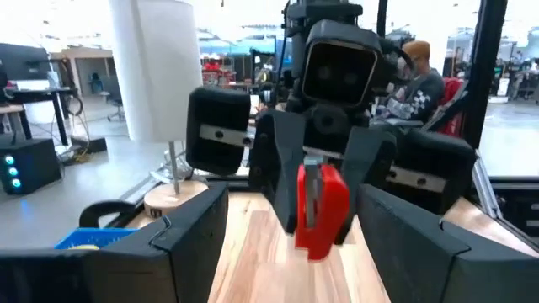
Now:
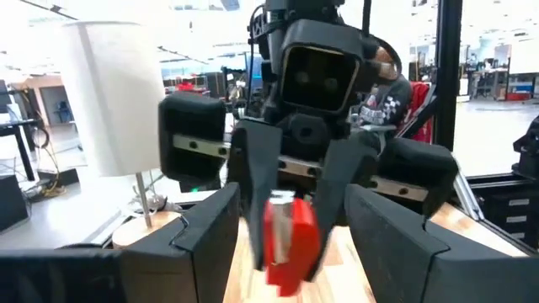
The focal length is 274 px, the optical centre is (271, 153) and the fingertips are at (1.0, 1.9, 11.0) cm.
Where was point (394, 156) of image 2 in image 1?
[413, 147]
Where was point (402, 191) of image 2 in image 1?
[420, 181]
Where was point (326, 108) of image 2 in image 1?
[346, 100]
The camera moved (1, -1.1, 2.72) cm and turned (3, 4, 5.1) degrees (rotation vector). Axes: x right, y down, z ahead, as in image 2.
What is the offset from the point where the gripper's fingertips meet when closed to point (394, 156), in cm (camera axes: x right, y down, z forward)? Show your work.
Match in image 1: (413, 147)
Lens distortion: small
With the camera's turn undone = (413, 147) rotated by (-3, -4, -5.1) degrees = (389, 150)
Parallax in y = 150 - 156 = -6 px, too small to triangulate
Depth by eye ≈ 17.1 cm
Right of the camera = (x - centre x) · depth / focal length = (394 - 271) · 17.1 / 274 = 7.7 cm
Down from the camera = (y - centre y) · depth / focal length = (156 - 153) · 17.1 / 274 = 0.2 cm
Offset = (right, down, depth) - fingertips = (7.7, 0.2, 17.1) - (1.0, 1.9, 11.0) = (6.7, -1.7, 6.1) cm
If I closed now, would that point be between the fingertips? no
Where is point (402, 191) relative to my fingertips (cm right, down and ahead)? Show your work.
Match in image 1: (420, 181)
Lens distortion: small
With the camera's turn undone = (420, 181) rotated by (-3, -4, -5.1) degrees = (399, 182)
Parallax in y = 182 - 191 = -9 px, too small to triangulate
Depth by eye ≈ 18.1 cm
Right of the camera = (x - centre x) · depth / focal length = (402 - 271) · 18.1 / 274 = 8.7 cm
Down from the camera = (y - centre y) · depth / focal length = (191 - 153) · 18.1 / 274 = 2.5 cm
Offset = (right, down, depth) - fingertips = (8.7, 2.5, 18.1) - (1.0, 1.9, 11.0) = (7.7, 0.6, 7.1) cm
If I closed now, would that point be between the fingertips? no
